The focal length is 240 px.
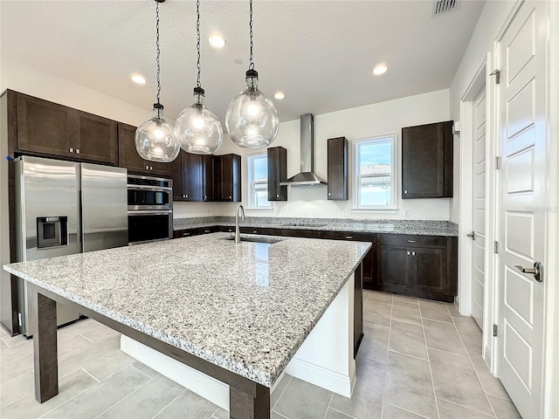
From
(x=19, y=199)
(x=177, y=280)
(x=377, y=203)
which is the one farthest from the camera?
(x=377, y=203)

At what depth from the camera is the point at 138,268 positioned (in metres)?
1.37

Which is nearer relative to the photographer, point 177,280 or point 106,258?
point 177,280

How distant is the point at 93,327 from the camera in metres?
2.49

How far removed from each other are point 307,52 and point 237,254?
2.30 meters

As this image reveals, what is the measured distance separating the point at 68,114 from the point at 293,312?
11.1 feet

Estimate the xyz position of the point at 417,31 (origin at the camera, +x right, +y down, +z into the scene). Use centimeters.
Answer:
(133, -171, 227)

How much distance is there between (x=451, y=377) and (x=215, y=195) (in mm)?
4550

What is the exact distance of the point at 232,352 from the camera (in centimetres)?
58

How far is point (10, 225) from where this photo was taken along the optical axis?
2.32 meters

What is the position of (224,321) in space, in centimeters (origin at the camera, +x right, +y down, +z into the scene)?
(-17, 35, 73)

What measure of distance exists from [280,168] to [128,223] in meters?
2.64

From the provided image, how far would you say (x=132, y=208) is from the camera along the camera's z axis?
319cm

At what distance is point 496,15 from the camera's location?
172 centimetres

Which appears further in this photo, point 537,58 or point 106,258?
point 106,258

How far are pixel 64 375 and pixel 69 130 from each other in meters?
2.45

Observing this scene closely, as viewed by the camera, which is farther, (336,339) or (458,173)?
(458,173)

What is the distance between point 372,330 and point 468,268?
131cm

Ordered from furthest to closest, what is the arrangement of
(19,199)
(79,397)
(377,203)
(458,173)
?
(377,203) > (458,173) > (19,199) > (79,397)

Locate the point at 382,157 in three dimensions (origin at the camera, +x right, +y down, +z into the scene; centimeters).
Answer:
(171, -87, 393)

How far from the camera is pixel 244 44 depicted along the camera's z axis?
244 cm

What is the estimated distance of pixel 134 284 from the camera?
3.57ft

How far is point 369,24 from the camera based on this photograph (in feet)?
7.16
